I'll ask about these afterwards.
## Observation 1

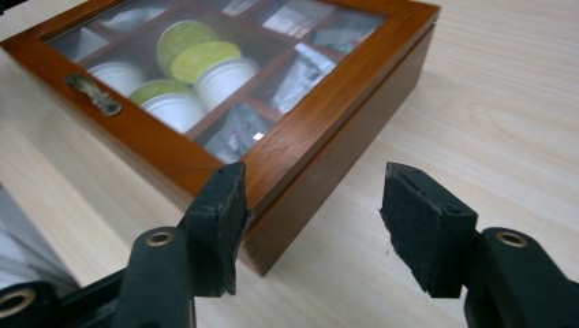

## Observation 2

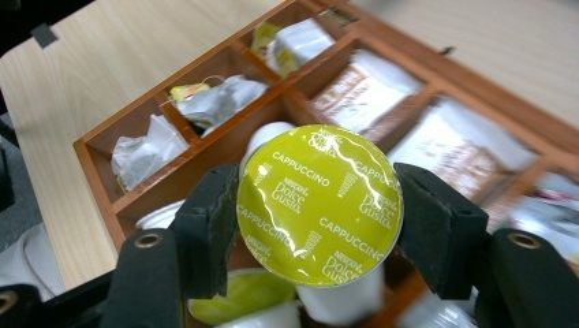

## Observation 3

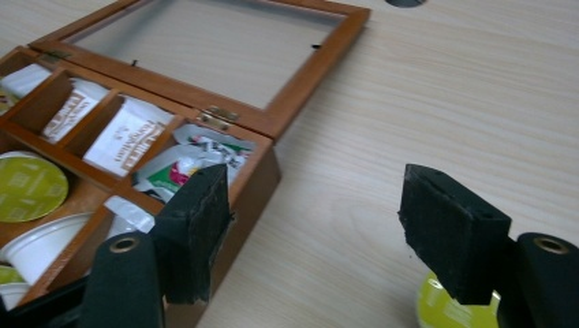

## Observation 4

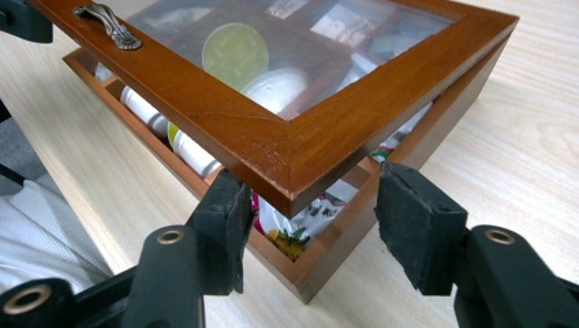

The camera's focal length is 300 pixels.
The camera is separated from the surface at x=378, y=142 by 95 millimetres.
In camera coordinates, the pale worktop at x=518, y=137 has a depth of 197 millimetres.
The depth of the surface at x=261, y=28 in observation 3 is 317 millimetres.
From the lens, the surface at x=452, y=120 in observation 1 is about 217 millimetres away.
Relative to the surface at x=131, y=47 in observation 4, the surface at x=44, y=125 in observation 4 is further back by 136 millimetres.
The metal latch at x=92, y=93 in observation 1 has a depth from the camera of 167 millimetres.
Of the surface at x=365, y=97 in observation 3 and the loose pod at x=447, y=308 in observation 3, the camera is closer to the loose pod at x=447, y=308 in observation 3.
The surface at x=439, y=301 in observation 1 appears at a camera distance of 148 millimetres.
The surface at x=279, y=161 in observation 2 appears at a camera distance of 92 millimetres.
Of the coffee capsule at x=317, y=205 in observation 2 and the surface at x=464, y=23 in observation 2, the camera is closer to the coffee capsule at x=317, y=205 in observation 2.
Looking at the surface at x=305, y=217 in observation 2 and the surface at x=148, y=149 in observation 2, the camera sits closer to the surface at x=305, y=217 in observation 2.
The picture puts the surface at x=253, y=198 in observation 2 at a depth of 91 millimetres.
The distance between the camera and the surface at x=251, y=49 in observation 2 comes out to 221 millimetres.
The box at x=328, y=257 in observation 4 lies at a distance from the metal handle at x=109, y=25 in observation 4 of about 157 millimetres.
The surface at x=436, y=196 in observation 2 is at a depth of 75 millimetres.
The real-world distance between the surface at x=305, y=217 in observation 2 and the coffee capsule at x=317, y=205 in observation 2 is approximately 5 millimetres.
